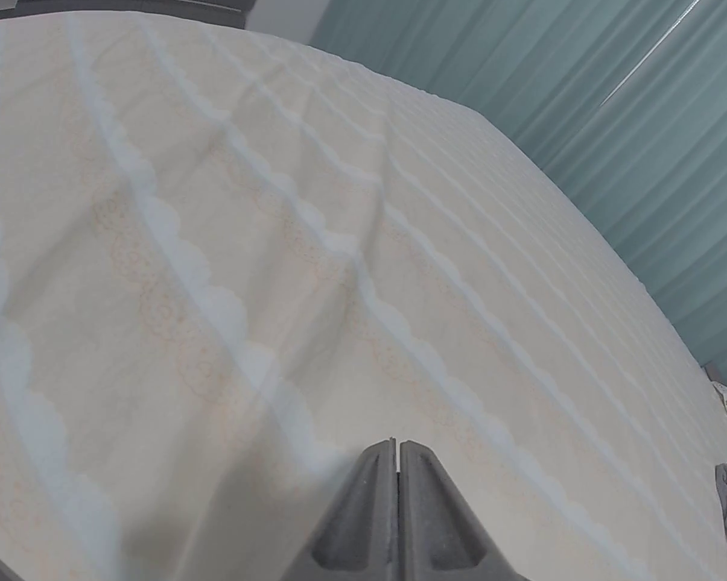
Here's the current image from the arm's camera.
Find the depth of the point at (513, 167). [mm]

671

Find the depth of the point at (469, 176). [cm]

40.7

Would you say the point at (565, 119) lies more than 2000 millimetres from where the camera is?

no

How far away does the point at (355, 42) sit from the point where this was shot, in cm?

163.6

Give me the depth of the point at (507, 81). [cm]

120.3

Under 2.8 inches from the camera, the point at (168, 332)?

no

